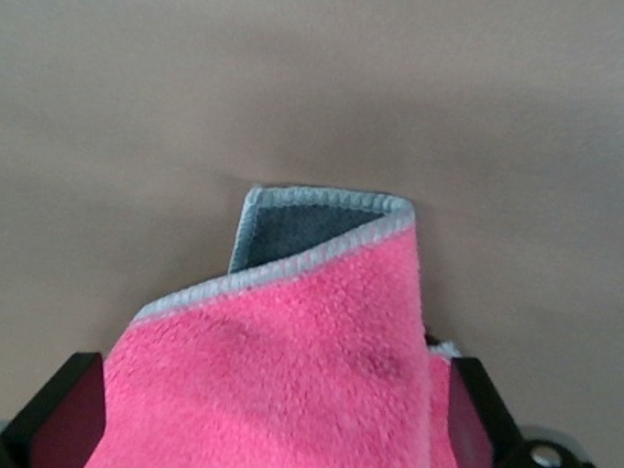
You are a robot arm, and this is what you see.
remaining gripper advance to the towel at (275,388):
2cm
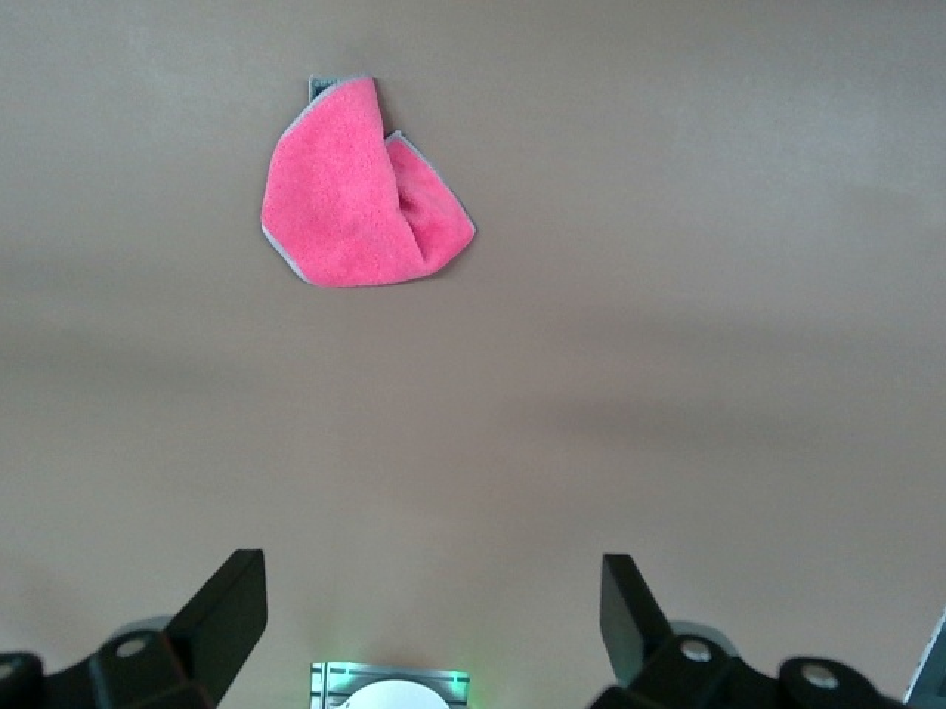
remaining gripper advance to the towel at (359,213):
37cm
